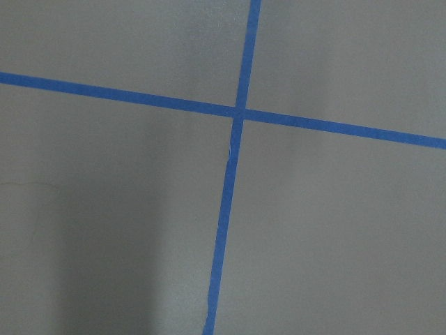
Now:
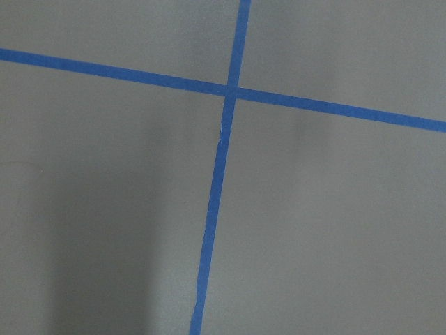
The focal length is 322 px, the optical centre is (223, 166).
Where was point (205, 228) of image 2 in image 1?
[216, 243]
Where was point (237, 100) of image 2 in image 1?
[244, 120]
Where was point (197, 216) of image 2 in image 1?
[208, 232]
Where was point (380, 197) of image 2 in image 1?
[382, 211]
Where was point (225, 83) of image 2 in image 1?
[233, 105]
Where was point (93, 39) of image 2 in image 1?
[108, 65]
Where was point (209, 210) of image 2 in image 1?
[219, 225]
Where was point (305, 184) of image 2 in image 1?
[310, 200]
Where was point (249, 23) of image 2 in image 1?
[255, 48]
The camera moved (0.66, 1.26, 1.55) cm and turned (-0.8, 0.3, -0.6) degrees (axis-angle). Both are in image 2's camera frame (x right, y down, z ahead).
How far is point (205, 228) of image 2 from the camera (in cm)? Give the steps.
In image 1: (216, 243)
Lens distortion: small
With the camera's turn undone = (216, 243) rotated by (0.8, -0.3, 0.6) degrees = (214, 238)
Parallax in y = 238 - 228 = 10 px
Pixels from centre = 238 - 166 = 72 px
Depth = (focal length × move down - pixels from centre × move ahead) / parallax = (322 × 1.26 - 72 × 1.55) / 10 = (405.72 - 111.6) / 10 = 294.12 / 10 = 29.4 cm
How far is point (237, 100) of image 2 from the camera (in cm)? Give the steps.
In image 1: (244, 120)
Lens distortion: small
With the camera's turn undone = (244, 120) rotated by (0.8, -0.3, 0.6) degrees = (243, 116)
Parallax in y = 116 - 100 = 16 px
Pixels from centre = 116 - 166 = -50 px
Depth = (focal length × move down - pixels from centre × move ahead) / parallax = (322 × 1.26 - (-50) × 1.55) / 16 = (405.72 - (-77.5)) / 16 = 483.22 / 16 = 30.2 cm
